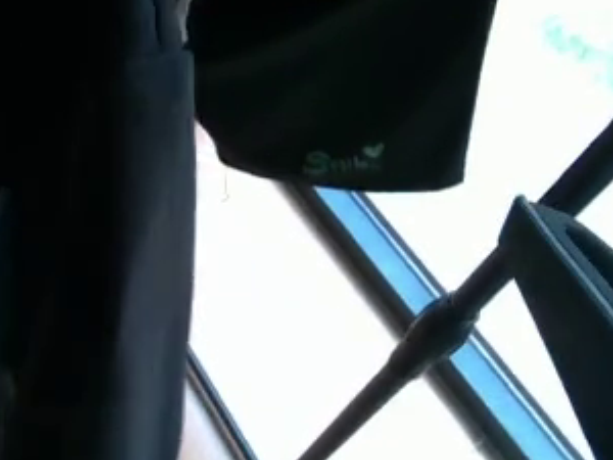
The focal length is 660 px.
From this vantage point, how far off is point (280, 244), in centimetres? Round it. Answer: 138 centimetres
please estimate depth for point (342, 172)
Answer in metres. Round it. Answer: 0.69 metres
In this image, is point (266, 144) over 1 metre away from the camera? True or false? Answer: false
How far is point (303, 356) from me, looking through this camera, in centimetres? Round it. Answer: 126 centimetres
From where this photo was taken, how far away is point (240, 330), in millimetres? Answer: 1255 millimetres
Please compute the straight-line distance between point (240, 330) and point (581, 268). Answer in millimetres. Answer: 1163 millimetres
